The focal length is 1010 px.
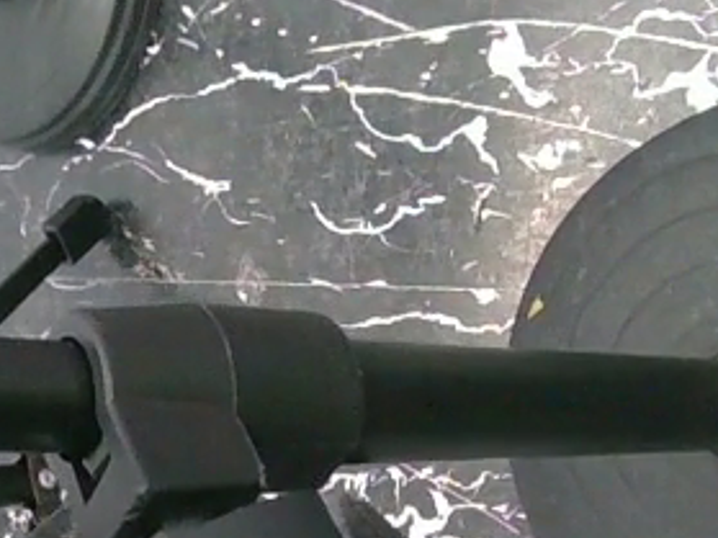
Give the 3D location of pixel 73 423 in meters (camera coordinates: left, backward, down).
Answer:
(0.030, -0.103, 0.016)

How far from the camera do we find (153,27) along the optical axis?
31.7cm

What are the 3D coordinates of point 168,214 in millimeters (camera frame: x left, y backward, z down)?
(59, -310, -16)

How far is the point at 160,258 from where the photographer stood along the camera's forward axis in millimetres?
311

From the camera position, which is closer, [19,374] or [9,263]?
[19,374]

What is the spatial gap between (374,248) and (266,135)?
49 millimetres

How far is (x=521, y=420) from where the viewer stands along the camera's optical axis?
147 millimetres

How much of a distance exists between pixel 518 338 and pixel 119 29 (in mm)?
162

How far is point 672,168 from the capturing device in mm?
203

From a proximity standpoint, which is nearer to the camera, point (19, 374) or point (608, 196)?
point (19, 374)

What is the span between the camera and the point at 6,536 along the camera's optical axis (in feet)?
1.146

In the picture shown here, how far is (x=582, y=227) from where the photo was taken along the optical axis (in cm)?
21.9

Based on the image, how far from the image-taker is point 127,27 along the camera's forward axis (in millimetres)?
311

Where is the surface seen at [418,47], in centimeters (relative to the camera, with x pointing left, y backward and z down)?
(-1.4, -26.4, -5.5)

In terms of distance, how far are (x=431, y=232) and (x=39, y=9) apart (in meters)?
0.151

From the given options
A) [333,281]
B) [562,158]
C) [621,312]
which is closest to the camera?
[621,312]

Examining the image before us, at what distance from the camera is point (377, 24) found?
0.892 feet

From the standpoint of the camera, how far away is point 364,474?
26.5cm

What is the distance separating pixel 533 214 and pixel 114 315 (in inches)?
5.98

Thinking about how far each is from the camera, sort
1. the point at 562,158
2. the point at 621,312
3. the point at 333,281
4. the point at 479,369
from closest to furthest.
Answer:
the point at 479,369 → the point at 621,312 → the point at 562,158 → the point at 333,281

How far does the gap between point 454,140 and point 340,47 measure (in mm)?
44

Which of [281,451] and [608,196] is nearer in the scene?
[281,451]

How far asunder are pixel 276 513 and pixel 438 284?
0.544ft
